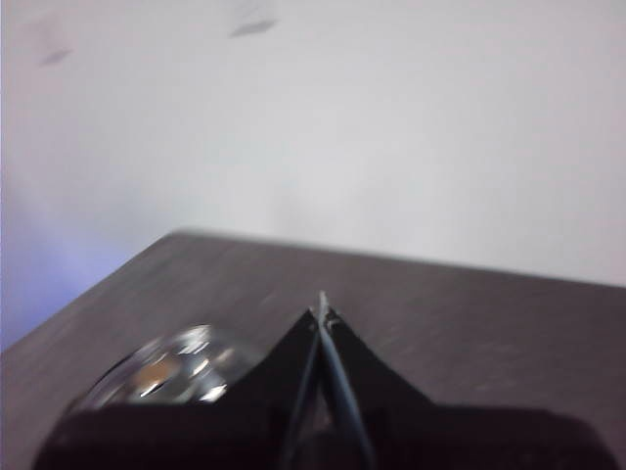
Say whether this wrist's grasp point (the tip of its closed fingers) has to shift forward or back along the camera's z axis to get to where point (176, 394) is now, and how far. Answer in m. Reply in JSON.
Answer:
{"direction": "forward", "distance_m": 0.326}

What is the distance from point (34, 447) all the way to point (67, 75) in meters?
0.821

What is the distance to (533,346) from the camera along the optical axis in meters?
0.646

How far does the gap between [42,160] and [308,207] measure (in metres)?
0.874

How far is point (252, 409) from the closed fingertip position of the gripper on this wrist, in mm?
77

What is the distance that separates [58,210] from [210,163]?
2.366ft

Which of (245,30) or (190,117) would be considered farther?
(190,117)

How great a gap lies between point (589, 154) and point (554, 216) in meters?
0.115

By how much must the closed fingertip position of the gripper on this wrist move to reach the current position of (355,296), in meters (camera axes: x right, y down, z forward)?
(0.064, 0.090, 0.678)

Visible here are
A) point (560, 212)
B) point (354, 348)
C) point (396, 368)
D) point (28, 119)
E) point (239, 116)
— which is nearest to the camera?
point (354, 348)

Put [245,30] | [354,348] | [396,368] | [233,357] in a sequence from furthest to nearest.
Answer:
[245,30]
[396,368]
[233,357]
[354,348]

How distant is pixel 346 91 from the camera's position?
0.769m

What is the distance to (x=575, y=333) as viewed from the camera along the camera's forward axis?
655 mm

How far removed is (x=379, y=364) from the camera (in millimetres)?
96

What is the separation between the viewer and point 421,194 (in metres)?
0.812

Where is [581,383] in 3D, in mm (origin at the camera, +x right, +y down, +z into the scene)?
(343, 197, 583)

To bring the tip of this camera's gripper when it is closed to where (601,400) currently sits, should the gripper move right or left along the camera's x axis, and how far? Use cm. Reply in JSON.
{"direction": "right", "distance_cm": 35.3}

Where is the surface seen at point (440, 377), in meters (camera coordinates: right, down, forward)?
(0.170, 0.204, 0.628)

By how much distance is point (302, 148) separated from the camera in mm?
876

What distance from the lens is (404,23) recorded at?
0.665m

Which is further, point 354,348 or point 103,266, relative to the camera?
point 103,266

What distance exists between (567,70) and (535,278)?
0.346 metres

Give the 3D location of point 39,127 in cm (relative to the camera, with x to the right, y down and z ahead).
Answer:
(-76.9, -29.0, 121.2)

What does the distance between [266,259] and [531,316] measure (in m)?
0.530

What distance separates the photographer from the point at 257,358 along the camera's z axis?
0.524 metres

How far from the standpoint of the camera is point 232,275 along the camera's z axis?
937 millimetres
